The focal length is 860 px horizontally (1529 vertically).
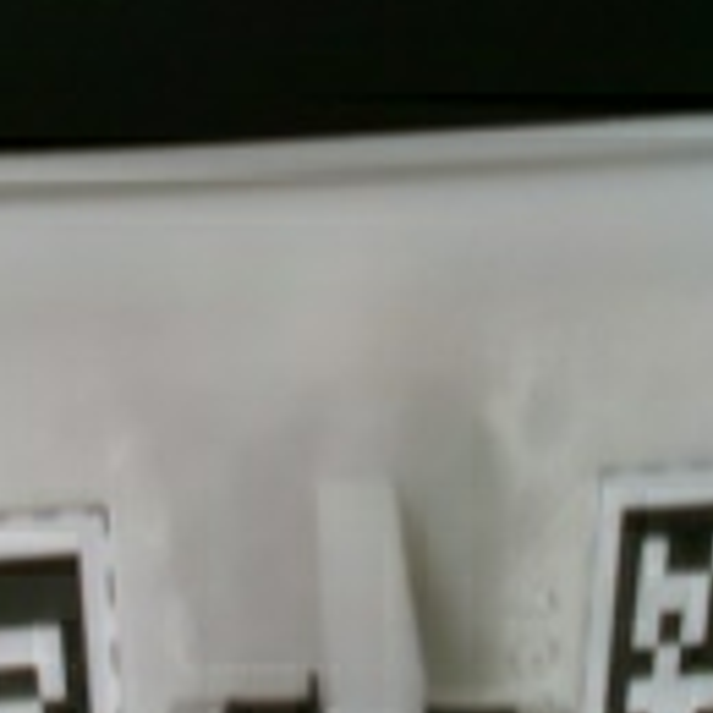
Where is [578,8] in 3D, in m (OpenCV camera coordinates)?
(0.028, -0.025, 0.113)

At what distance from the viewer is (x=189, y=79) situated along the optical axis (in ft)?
0.36

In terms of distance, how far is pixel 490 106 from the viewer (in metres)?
0.11

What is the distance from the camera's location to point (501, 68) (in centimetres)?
11.3

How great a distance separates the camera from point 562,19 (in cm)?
11.3

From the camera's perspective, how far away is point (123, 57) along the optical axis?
4.22 inches

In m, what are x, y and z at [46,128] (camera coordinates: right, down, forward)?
(-0.040, -0.016, 0.108)

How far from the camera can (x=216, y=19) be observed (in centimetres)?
10.7

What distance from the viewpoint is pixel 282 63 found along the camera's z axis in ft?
0.36

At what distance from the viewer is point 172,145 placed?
0.11 meters

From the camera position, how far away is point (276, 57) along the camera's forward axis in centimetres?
11.0
